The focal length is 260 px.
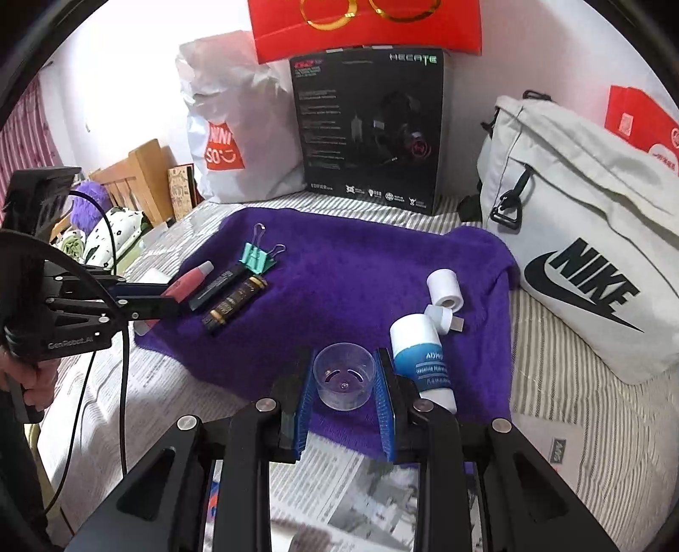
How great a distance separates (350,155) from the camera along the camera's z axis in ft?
1.12

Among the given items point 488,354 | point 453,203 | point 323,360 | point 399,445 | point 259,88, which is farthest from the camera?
point 453,203

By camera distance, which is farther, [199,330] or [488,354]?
[199,330]

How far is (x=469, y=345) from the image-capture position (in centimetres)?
20.3

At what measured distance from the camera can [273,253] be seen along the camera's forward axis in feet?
1.02

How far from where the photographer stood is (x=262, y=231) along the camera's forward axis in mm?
320

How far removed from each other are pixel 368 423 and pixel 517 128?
0.971 ft

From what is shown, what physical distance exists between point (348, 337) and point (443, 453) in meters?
0.17

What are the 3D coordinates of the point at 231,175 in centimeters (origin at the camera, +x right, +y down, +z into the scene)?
(-18.1, -18.1, 35.9)

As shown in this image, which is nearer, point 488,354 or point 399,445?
point 399,445

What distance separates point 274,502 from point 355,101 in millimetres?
421

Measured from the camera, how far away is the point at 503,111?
0.18 metres

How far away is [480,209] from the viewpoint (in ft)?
1.07

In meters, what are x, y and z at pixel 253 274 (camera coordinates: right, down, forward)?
(-0.104, -0.017, 0.284)

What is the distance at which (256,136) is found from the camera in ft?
1.03

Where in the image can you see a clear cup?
(345, 375)

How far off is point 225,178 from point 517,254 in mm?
424

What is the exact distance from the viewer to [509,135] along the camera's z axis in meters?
0.19
